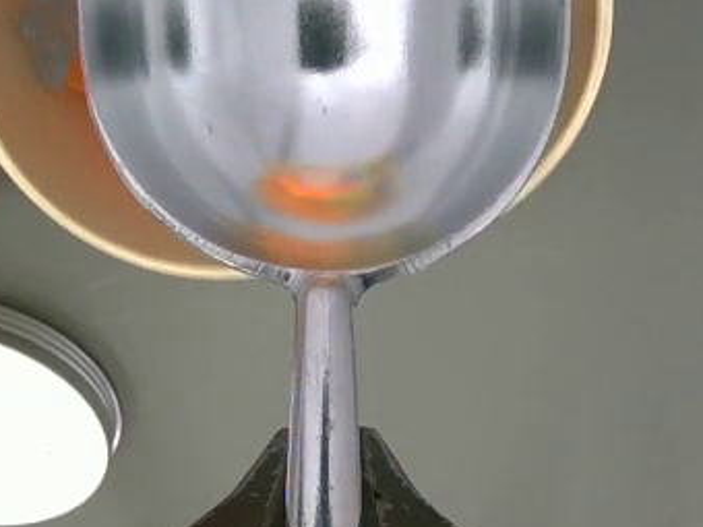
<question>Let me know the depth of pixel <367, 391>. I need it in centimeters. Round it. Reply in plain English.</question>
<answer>From the lens, pixel <367, 391> is about 24 centimeters away.</answer>
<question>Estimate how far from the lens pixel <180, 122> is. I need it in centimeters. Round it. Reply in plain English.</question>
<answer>In this image, the depth of pixel <180, 122> is roughly 11 centimeters.</answer>
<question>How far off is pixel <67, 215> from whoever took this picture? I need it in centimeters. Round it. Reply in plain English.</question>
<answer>The distance from the camera to pixel <67, 215> is 15 centimeters.</answer>
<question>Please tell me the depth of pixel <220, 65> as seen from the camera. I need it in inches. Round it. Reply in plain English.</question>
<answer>The estimated depth of pixel <220, 65> from the camera is 4 inches.</answer>
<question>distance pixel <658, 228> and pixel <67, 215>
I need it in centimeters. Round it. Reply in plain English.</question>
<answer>Pixel <658, 228> and pixel <67, 215> sit about 14 centimeters from each other.</answer>
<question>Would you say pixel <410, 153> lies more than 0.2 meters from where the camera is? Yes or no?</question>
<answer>No</answer>
